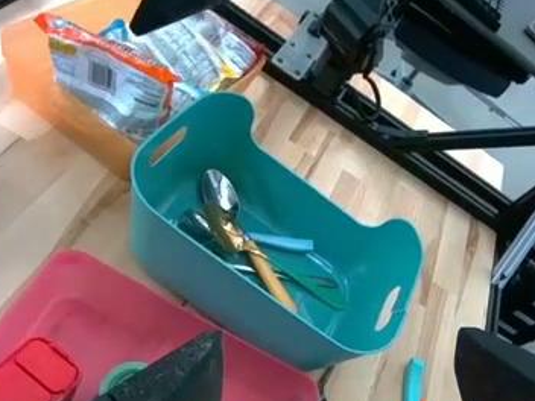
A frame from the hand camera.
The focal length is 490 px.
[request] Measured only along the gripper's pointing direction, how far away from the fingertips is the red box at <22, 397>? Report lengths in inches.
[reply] Approx. 6.8 in.
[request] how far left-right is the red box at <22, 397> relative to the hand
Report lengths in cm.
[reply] Something like 19.0 cm left.
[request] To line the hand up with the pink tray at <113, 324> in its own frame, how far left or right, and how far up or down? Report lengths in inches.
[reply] Shift 7.1 in left and 5.9 in down.
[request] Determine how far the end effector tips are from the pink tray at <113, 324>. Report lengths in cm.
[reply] roughly 38.6 cm
